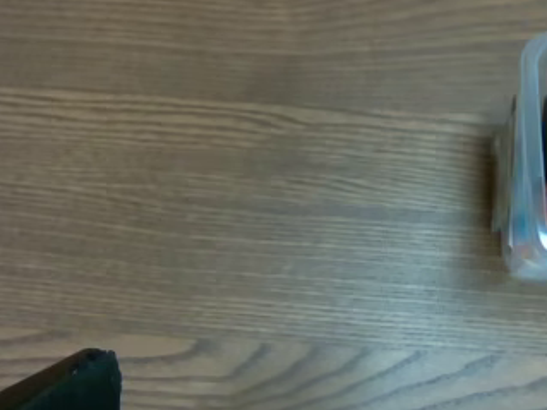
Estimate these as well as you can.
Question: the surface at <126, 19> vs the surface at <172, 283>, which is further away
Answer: surface at <126, 19>

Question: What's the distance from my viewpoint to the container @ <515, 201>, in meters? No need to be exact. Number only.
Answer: 0.29

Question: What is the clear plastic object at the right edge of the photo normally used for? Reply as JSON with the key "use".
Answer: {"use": "holding or storing small items"}

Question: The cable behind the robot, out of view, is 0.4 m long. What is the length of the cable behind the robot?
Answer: 0.4 m

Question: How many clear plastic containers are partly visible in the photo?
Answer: There is one clear plastic container.

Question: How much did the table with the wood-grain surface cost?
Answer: Can't tell from the photo.

